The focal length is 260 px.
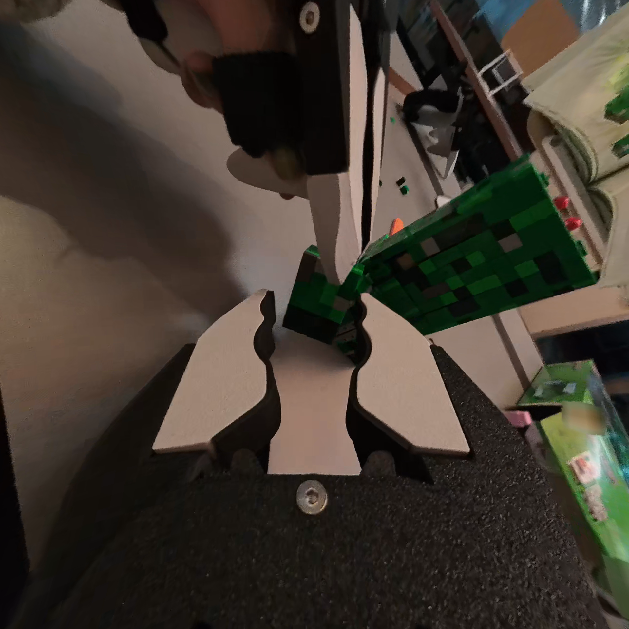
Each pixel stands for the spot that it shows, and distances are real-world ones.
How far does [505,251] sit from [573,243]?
0.083ft

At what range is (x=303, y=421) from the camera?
170mm

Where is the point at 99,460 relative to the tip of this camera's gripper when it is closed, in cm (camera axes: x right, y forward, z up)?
(-4.8, -8.5, -4.2)

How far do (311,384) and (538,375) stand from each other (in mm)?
542

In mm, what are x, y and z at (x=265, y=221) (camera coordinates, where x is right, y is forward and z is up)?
(-38, 207, 73)

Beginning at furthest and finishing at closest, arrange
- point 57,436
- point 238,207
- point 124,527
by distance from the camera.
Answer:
point 238,207
point 57,436
point 124,527

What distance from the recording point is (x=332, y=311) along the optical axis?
139 millimetres

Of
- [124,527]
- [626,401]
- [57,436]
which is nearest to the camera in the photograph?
[124,527]

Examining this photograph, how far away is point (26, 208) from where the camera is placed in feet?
0.389

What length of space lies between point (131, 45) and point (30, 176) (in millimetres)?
135

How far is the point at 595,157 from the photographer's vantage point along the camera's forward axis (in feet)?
1.133

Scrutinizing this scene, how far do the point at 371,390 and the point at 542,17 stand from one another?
2.239 metres

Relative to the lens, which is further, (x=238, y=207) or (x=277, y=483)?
(x=238, y=207)

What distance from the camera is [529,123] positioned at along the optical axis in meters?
0.408

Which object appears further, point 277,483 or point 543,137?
point 543,137

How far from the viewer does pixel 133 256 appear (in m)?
0.140

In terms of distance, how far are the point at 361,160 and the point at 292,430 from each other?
14.9 cm

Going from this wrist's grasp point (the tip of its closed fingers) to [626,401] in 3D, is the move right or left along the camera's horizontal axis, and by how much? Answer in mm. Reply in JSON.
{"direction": "right", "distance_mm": 2772}

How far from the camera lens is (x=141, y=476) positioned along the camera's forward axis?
56 mm

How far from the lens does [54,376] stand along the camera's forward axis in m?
0.107

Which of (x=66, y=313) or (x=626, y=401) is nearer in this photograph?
(x=66, y=313)

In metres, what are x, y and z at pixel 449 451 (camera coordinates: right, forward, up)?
(0.031, 0.061, -0.032)

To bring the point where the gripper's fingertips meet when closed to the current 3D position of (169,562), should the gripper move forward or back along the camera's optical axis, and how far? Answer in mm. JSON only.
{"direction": "back", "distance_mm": 102}

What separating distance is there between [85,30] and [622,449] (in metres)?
0.757

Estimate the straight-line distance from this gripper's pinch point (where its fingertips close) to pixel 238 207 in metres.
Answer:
0.103

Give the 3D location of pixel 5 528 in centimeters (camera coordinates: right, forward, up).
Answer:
(-10.4, 8.9, -7.2)

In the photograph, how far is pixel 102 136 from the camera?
150 mm
